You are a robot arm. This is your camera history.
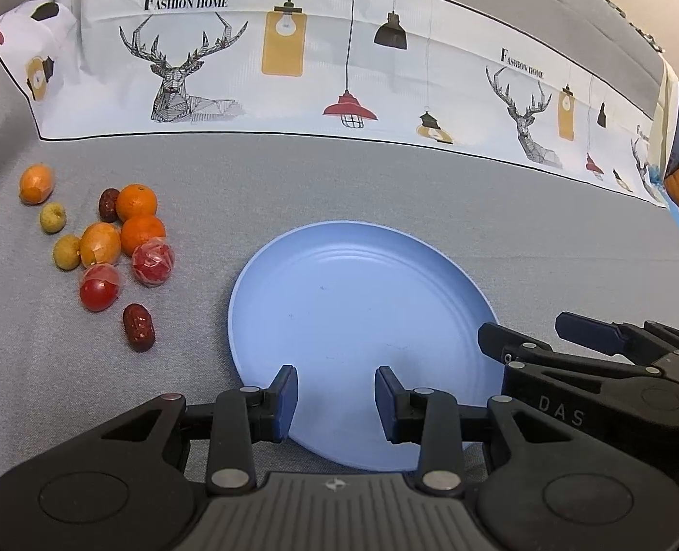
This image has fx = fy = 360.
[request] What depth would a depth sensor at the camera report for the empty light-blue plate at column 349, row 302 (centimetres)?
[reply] 27.2 centimetres
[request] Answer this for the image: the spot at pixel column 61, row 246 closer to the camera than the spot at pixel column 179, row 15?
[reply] yes
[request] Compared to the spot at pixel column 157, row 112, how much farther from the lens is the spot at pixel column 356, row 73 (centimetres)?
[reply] 9.8 centimetres
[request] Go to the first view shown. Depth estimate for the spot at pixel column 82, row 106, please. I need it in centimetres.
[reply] 35.7 centimetres
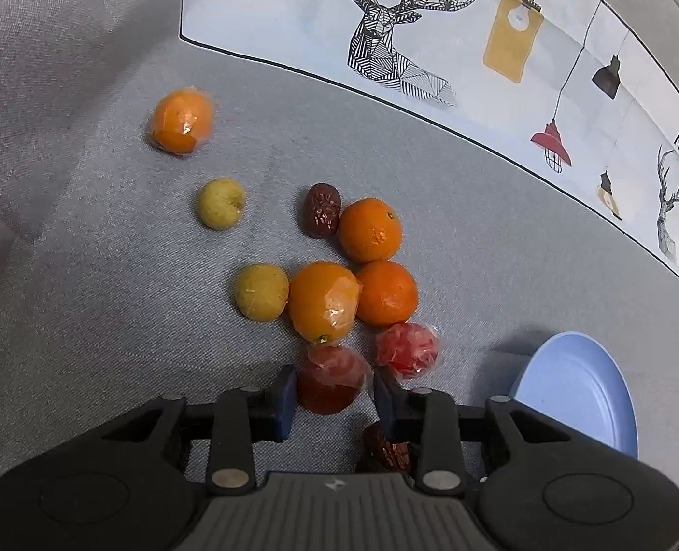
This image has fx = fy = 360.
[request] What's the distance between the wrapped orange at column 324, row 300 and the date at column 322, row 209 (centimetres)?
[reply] 5.9 centimetres
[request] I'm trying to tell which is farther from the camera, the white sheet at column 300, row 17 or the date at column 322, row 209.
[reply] the white sheet
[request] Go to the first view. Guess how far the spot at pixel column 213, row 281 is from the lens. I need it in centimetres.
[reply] 25.9 centimetres
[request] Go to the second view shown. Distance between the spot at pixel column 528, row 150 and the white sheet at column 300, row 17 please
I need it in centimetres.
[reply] 28.9 centimetres
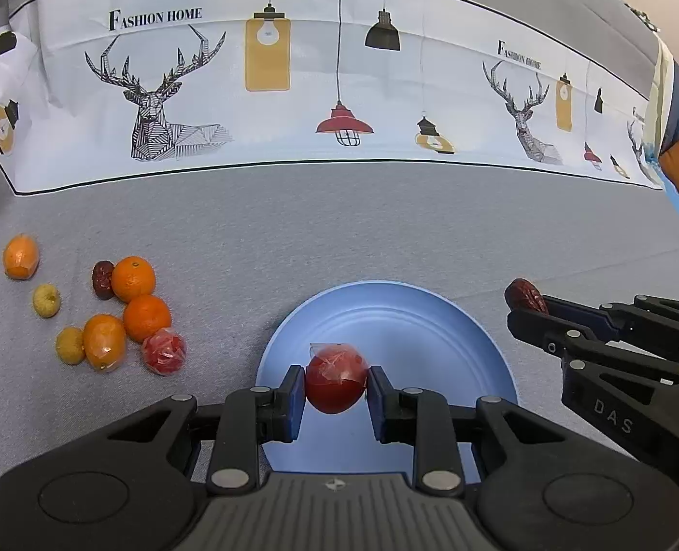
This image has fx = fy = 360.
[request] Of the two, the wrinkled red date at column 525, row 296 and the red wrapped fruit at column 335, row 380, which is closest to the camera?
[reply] the red wrapped fruit
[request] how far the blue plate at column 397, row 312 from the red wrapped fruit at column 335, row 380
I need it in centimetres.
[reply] 16.2 centimetres
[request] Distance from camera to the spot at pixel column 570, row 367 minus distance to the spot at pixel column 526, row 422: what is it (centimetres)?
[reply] 4.4 centimetres
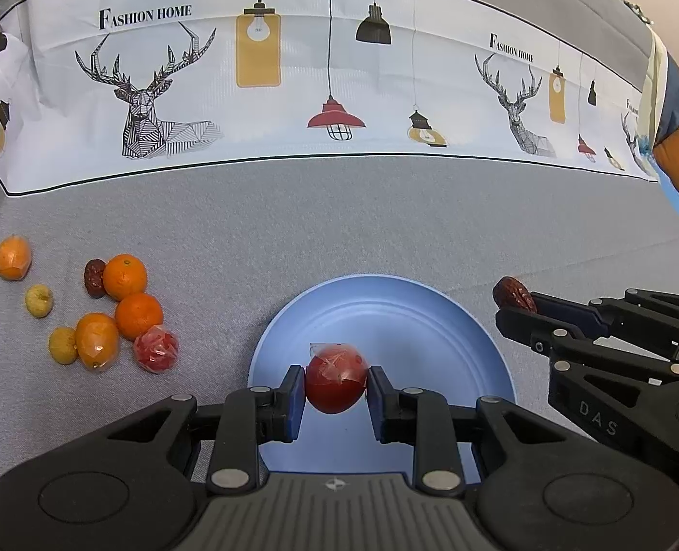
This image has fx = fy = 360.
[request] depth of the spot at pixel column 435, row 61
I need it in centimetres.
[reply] 48.8 centimetres
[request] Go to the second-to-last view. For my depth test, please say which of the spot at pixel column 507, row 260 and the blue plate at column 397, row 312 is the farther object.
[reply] the spot at pixel column 507, row 260
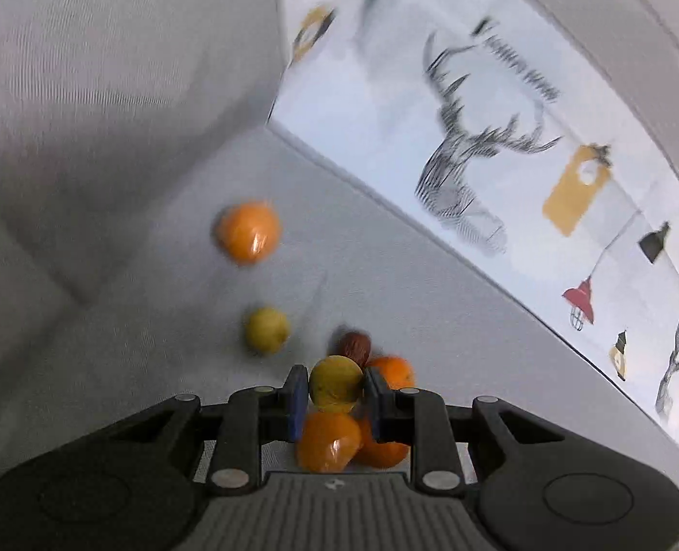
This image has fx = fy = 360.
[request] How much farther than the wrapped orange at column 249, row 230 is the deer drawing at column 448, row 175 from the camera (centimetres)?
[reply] 14.3 centimetres
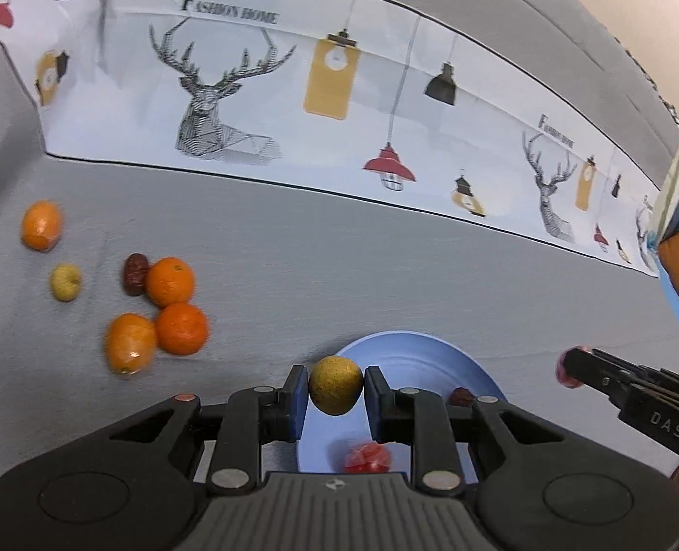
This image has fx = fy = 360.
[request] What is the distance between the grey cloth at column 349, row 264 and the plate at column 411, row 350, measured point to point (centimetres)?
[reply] 10.6 centimetres
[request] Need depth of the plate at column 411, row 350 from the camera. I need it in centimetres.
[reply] 28.9 centimetres
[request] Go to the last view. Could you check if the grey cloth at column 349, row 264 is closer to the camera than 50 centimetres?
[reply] yes
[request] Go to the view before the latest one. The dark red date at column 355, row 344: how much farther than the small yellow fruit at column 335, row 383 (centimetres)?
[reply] 8.3 centimetres
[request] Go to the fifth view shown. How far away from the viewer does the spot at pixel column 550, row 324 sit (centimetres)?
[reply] 36.3 centimetres
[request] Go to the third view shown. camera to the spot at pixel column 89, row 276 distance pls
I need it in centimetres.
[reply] 25.9 centimetres
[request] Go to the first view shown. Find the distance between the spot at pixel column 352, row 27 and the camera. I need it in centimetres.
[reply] 45.8 centimetres
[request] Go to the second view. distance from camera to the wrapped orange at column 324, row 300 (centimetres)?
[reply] 16.2 centimetres
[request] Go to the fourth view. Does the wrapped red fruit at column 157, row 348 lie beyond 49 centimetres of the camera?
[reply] no
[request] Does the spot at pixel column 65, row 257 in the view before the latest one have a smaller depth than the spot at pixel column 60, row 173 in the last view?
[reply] yes
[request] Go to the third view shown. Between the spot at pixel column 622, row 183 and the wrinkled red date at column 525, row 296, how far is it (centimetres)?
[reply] 80.3 centimetres
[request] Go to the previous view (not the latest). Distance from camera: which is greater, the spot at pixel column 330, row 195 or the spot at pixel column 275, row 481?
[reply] the spot at pixel column 330, row 195
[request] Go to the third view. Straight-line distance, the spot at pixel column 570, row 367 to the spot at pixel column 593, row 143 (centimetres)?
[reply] 83.8 centimetres
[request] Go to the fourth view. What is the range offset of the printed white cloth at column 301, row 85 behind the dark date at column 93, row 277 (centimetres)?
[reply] 19.8 centimetres
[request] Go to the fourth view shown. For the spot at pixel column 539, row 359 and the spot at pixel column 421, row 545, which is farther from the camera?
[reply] the spot at pixel column 539, row 359
